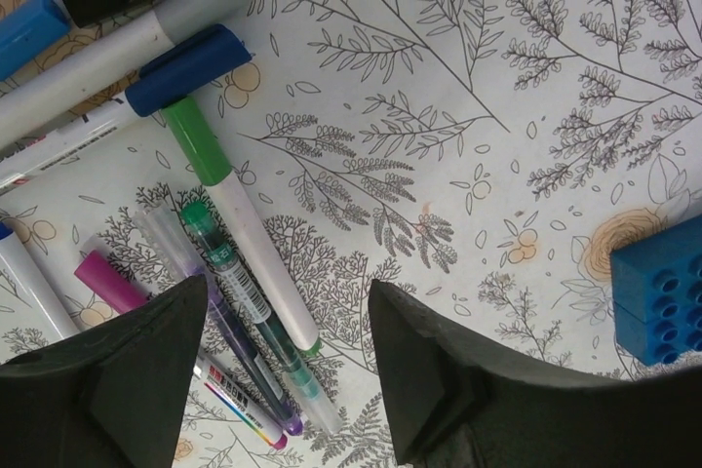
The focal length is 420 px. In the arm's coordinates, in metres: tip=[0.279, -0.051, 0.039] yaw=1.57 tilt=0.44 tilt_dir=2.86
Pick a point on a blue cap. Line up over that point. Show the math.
Blue cap: pixel (212, 53)
Spot straight below the gripper: (277, 259)
Error right in the picture ~ -0.021 m
Error up in the picture ~ 0.077 m
Picture right, in the arm's axes = (cos(yaw), sin(yaw)) = (cos(1.57), sin(1.57)) = (0.001, 1.000)
Picture up, in the arm's axes = (-sin(yaw), cos(yaw)) = (-1.000, 0.001)
Move = error right * picture right + error up * picture up = -0.021 * (0.001, 1.000) + 0.077 * (-1.000, 0.001) = (-0.077, -0.021) m
Goal = tip + move = (0.279, -0.051) + (-0.077, -0.021) = (0.202, -0.072) m
Distance to move = sqrt((-0.077)**2 + (-0.021)**2) = 0.080 m
Already lined up (within 0.02 m)? 0.080 >= 0.02, so no
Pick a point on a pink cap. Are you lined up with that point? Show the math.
Pink cap: pixel (95, 272)
Spot straight below the gripper: (277, 259)
Error right in the picture ~ -0.072 m
Error up in the picture ~ -0.001 m
Picture right, in the arm's axes = (cos(yaw), sin(yaw)) = (cos(1.57), sin(1.57)) = (0.001, 1.000)
Picture up, in the arm's axes = (-sin(yaw), cos(yaw)) = (-1.000, 0.001)
Move = error right * picture right + error up * picture up = -0.072 * (0.001, 1.000) + (-0.001) * (-1.000, 0.001) = (0.001, -0.072) m
Goal = tip + move = (0.279, -0.051) + (0.001, -0.072) = (0.280, -0.123) m
Distance to move = sqrt(0.001**2 + (-0.072)**2) = 0.072 m
Lined up (within 0.02 m)? 0.072 >= 0.02, so no
